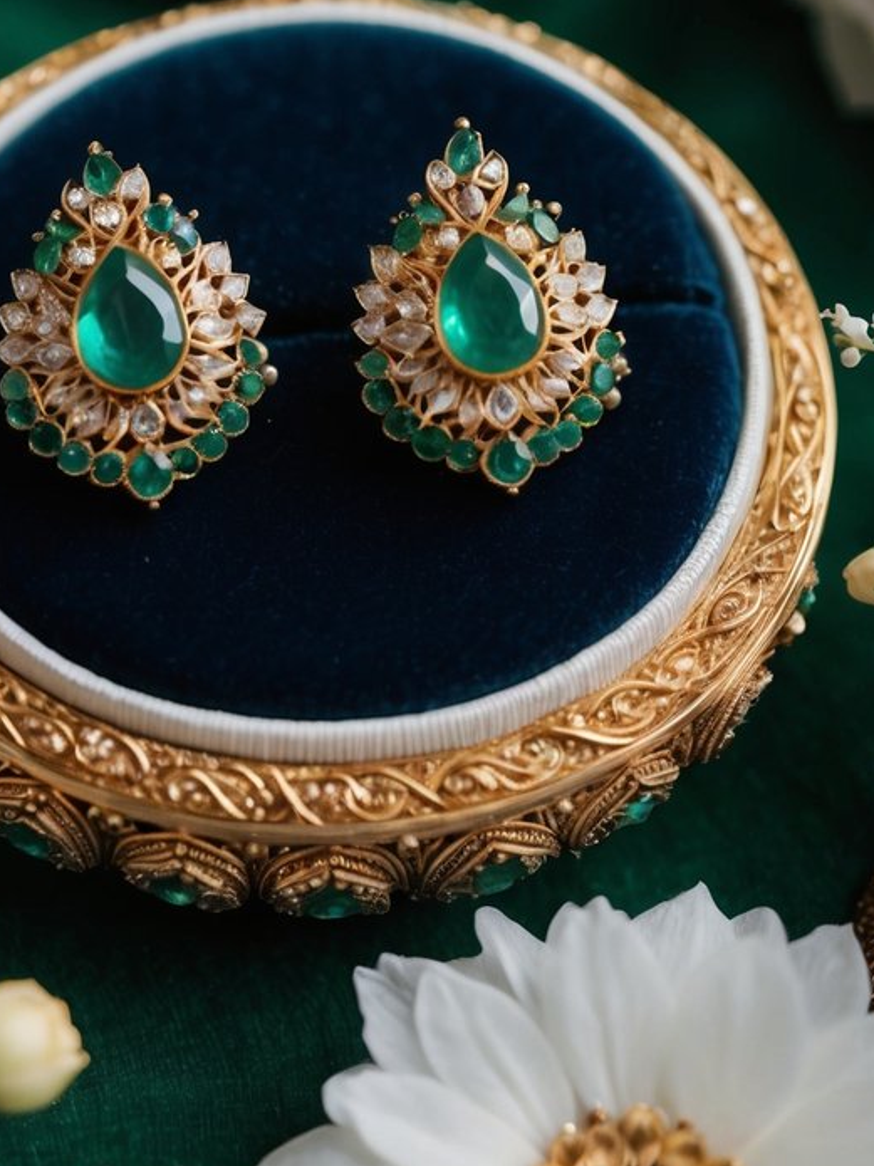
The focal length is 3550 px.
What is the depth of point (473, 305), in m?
0.303
